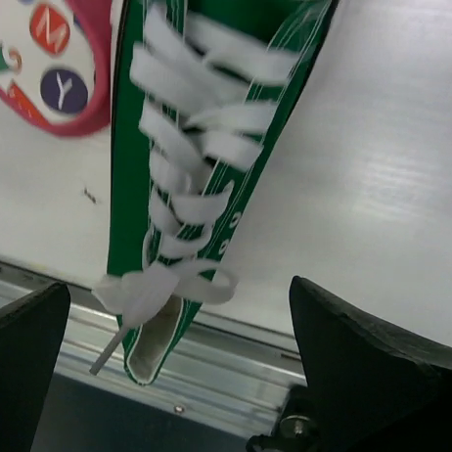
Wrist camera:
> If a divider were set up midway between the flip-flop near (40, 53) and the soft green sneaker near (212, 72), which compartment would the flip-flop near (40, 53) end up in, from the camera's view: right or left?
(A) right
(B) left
(B) left
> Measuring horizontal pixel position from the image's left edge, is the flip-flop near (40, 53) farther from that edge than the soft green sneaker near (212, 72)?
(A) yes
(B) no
(B) no
